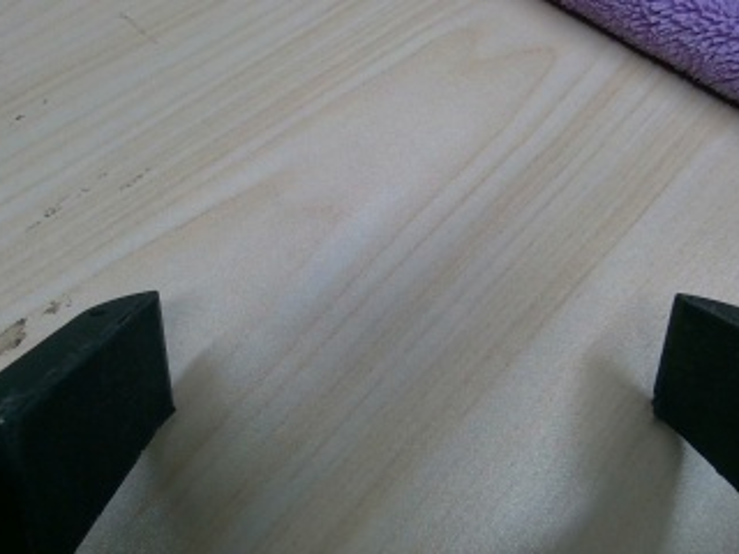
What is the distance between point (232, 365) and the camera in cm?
10.0

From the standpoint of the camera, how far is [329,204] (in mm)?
118

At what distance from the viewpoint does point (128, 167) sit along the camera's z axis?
0.403 ft

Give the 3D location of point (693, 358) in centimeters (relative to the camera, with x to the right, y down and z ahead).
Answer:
(5.2, 1.3, 8.0)

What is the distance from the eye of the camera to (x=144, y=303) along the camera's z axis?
0.247ft

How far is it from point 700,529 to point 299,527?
0.071 m

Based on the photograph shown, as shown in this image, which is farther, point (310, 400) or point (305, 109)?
point (305, 109)

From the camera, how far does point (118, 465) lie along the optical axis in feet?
0.226

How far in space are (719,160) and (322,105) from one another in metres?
0.102

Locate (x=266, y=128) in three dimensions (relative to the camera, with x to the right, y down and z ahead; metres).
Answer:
(-0.027, -0.038, 0.129)

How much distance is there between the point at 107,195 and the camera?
11.9 cm

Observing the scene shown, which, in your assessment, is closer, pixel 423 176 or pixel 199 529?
pixel 199 529

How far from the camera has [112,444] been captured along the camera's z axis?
0.221ft

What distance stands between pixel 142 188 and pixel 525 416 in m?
0.100

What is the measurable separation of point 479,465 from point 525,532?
0.043 ft

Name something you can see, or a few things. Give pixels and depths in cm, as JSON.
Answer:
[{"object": "purple cloth", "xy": [735, 51], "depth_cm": 12.6}]

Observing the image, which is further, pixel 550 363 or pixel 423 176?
pixel 423 176

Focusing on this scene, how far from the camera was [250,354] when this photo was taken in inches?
4.00
